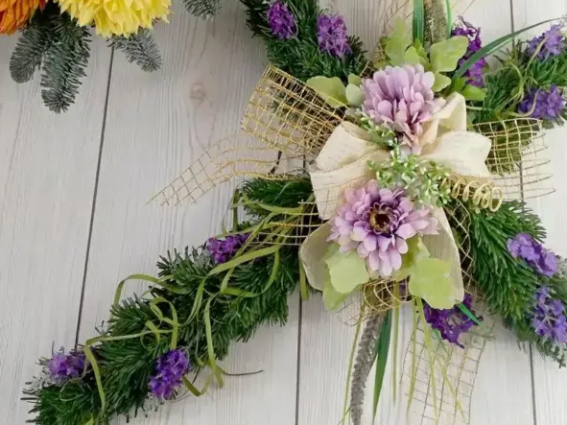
Depth of the spot at [204, 306] from the viewer? [inches] Return JSON. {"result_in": 30.8}
What distance is the pink chrysanthemum flower at pixel [379, 226] from the camera at? [inches] Return JSON. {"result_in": 28.2}
Estimate the camera's range to the artificial fir sprig at pixel [528, 282]. [inches] Return JSON. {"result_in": 29.8}
What's the camera depth reading for the cream fabric bow at pixel [357, 174]? [inches] Return JSON. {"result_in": 29.1}
